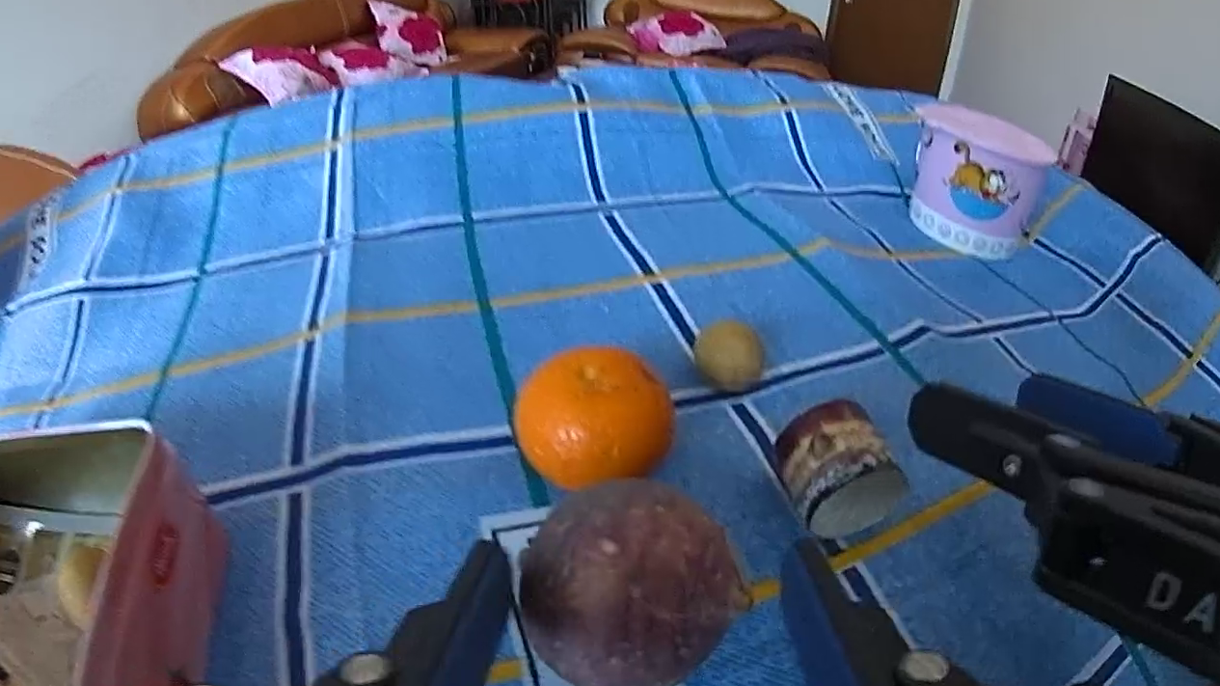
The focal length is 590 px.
Query: Compared with the right side of the image, does the left side show less or more of the blue checked cloth @ 321,289?
Result: More
Query: Would panning the wrist camera slightly right bring the pink tin @ 980,180 nearer the image centre?
Result: Yes
